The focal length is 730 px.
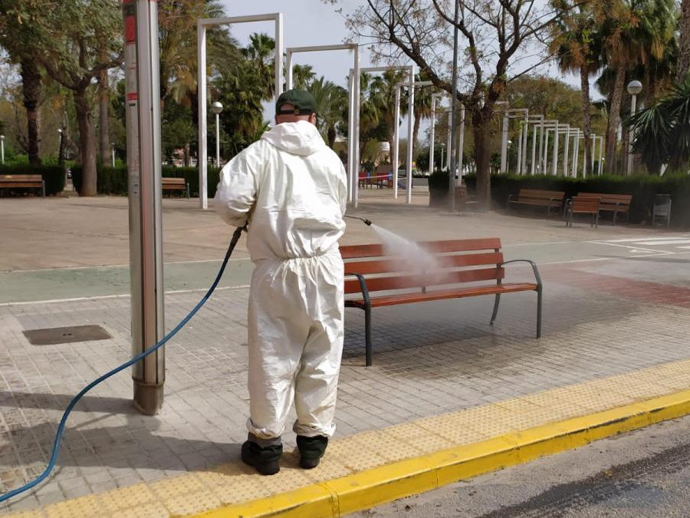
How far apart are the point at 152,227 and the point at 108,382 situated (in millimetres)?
1389

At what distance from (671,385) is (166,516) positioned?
369 cm

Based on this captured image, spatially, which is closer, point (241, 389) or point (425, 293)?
point (241, 389)

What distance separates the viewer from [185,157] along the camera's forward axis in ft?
195

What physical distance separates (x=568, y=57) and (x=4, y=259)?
2501 cm

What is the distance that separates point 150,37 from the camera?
4107 millimetres

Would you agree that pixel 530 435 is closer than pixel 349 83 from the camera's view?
Yes

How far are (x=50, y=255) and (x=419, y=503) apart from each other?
8.96 metres

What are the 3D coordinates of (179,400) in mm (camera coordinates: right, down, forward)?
(-1055, 902, 4712)

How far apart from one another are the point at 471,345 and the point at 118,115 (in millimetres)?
58232

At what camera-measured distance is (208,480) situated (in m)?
3.53

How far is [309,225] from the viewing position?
3.50 m

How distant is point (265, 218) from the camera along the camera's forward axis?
3458mm

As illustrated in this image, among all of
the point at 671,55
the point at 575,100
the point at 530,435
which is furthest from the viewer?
the point at 575,100

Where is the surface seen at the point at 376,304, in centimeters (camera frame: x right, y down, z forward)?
(24, 35, 561)

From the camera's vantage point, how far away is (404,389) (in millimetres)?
5086

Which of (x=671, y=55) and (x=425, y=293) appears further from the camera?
(x=671, y=55)

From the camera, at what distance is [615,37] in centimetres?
2494

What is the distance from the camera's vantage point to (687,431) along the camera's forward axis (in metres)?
4.56

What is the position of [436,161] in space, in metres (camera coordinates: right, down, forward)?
(10.00, -10.61, 79.74)

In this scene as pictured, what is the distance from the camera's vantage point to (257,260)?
356 cm

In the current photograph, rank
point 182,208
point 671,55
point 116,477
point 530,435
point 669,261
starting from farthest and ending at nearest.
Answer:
point 671,55 > point 182,208 > point 669,261 > point 530,435 > point 116,477

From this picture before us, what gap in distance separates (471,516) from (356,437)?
0.90m
